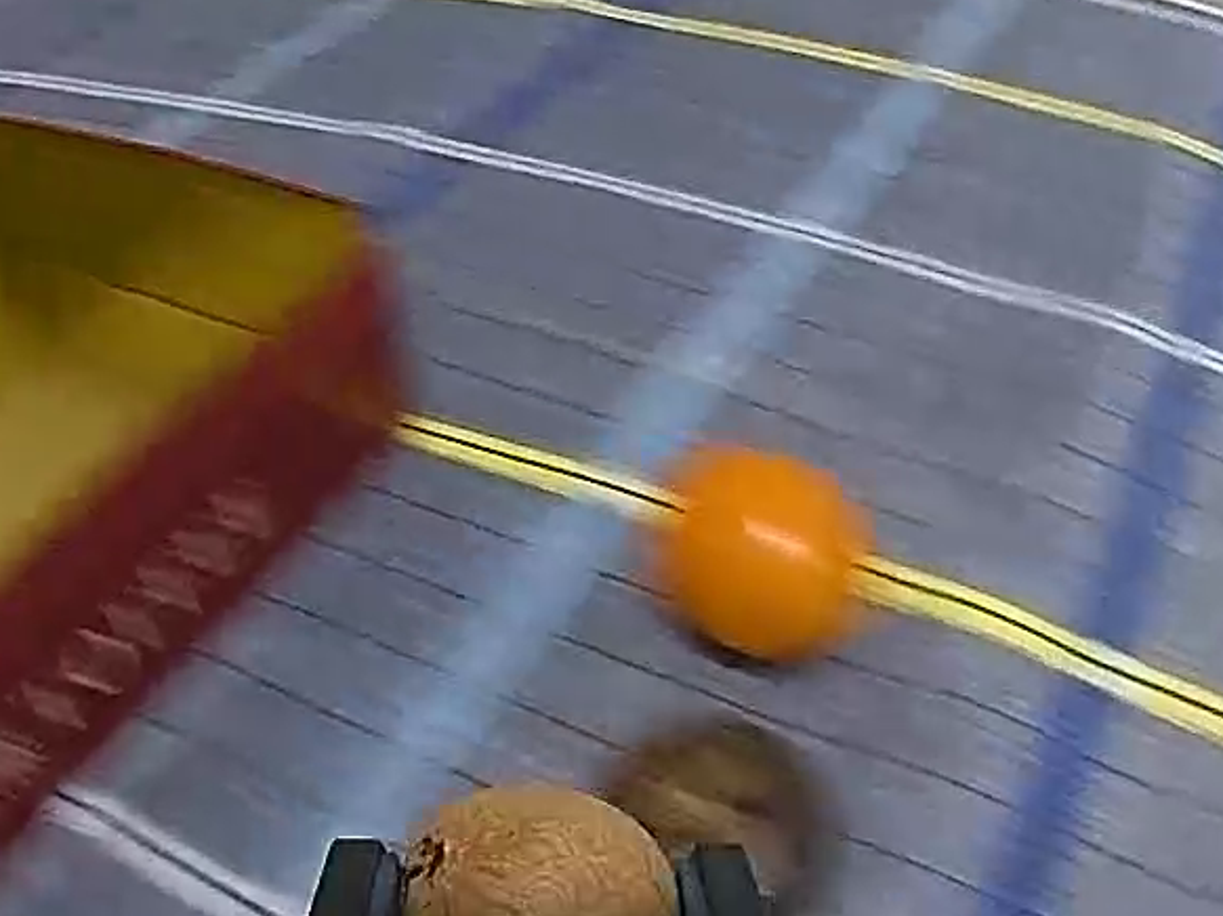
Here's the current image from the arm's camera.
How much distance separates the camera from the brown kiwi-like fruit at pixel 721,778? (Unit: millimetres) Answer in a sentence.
Along the camera's viewing axis, the brown kiwi-like fruit at pixel 721,778 is 181 millimetres out.
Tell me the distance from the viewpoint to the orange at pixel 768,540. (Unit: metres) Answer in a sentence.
The camera is separated from the orange at pixel 768,540 by 0.209 metres.
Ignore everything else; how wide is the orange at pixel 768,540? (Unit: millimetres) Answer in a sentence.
For the orange at pixel 768,540, the width is 33 millimetres.
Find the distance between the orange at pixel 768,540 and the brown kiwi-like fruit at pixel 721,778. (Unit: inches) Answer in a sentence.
The segment joining the orange at pixel 768,540 and the brown kiwi-like fruit at pixel 721,778 has a length of 1.8 inches.
